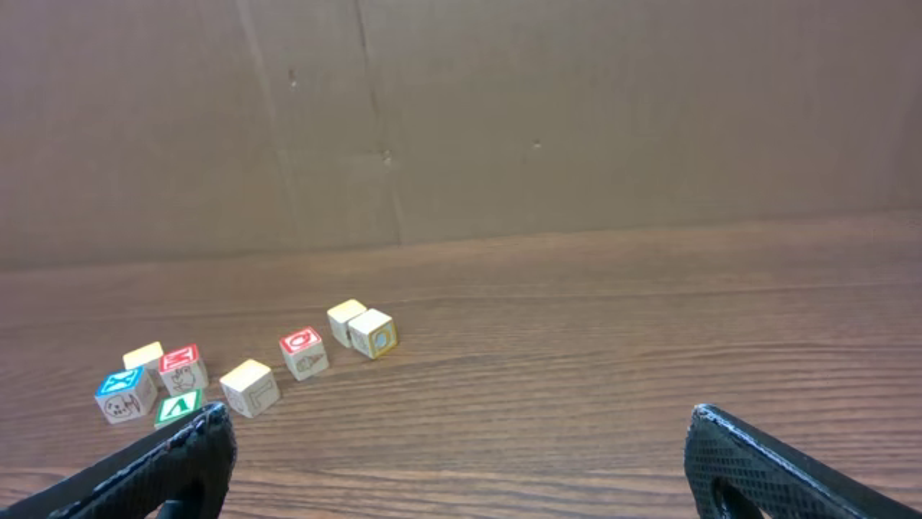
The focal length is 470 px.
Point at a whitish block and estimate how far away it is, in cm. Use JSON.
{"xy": [126, 394], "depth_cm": 37.7}
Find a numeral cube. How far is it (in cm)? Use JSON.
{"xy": [183, 374], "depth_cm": 40.0}
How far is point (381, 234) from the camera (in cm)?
65.4
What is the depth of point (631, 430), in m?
0.314
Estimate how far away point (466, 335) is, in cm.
43.7
